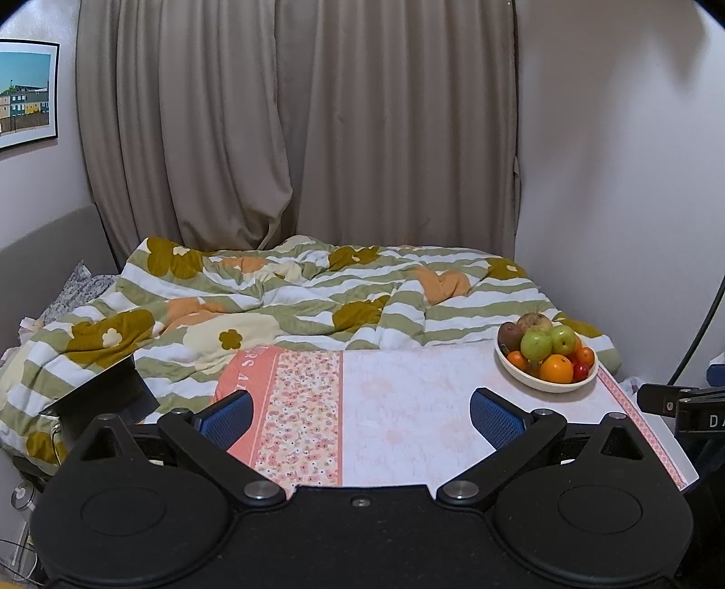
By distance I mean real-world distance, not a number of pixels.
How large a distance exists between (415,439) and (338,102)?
1438mm

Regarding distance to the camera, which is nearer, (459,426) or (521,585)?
(521,585)

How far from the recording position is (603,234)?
919 mm

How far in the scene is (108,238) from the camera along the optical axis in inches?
54.26

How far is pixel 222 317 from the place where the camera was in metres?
0.934

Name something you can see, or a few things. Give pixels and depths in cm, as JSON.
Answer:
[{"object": "cream bowl", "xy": [550, 386], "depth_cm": 44.1}]

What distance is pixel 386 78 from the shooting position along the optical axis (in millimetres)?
1241

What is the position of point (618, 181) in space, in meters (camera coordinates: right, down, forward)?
(0.831, -0.431, 0.793)

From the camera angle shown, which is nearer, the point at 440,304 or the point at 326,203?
the point at 440,304

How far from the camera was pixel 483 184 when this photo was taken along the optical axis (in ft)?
5.008

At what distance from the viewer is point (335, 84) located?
1.250 metres

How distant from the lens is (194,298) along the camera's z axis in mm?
1021

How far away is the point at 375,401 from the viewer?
1.569ft

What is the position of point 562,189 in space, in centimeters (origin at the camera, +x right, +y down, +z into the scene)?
(80.2, -50.4, 110.9)

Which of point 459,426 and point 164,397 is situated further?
point 164,397

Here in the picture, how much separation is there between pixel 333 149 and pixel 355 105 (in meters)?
0.233

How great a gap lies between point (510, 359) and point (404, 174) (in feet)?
3.974

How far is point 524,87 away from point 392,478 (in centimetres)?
165.1
